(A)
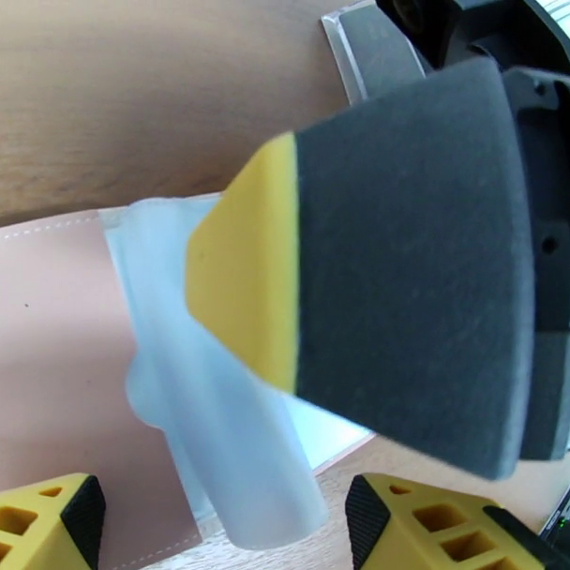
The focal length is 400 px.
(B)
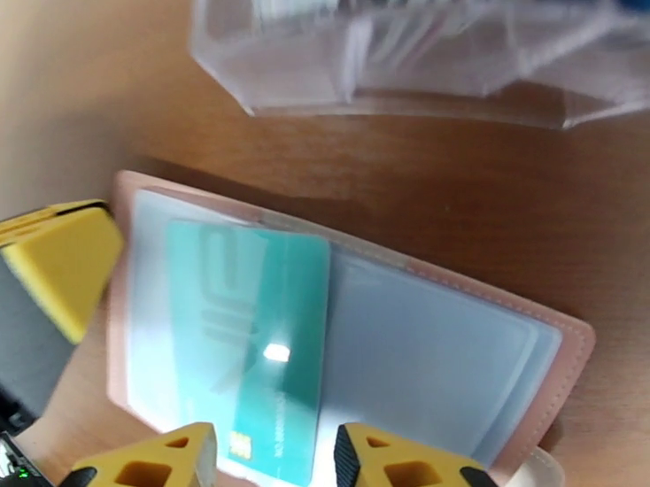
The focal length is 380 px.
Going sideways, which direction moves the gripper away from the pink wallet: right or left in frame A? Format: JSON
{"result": "right"}
